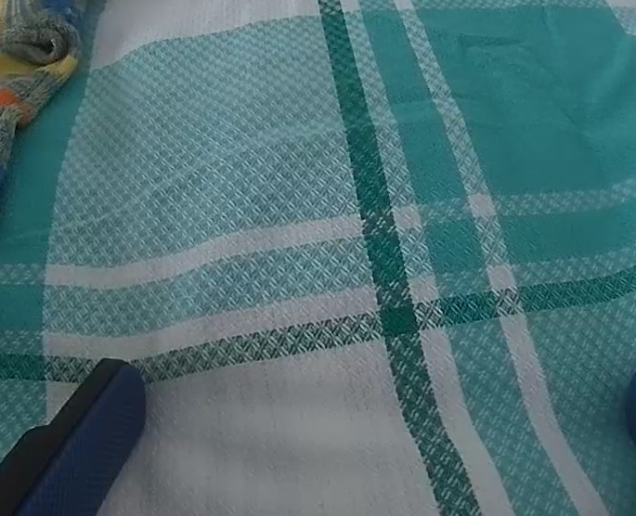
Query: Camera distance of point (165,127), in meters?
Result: 0.134 m
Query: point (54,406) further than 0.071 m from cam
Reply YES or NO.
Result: YES
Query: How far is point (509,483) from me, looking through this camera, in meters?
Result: 0.083 m
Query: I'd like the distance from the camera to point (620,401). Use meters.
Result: 0.090 m
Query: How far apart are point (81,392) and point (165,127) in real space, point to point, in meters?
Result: 0.071 m
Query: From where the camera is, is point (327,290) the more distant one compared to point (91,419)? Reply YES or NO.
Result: YES
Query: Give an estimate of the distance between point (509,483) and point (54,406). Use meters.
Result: 0.082 m
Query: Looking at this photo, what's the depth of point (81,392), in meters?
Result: 0.087 m
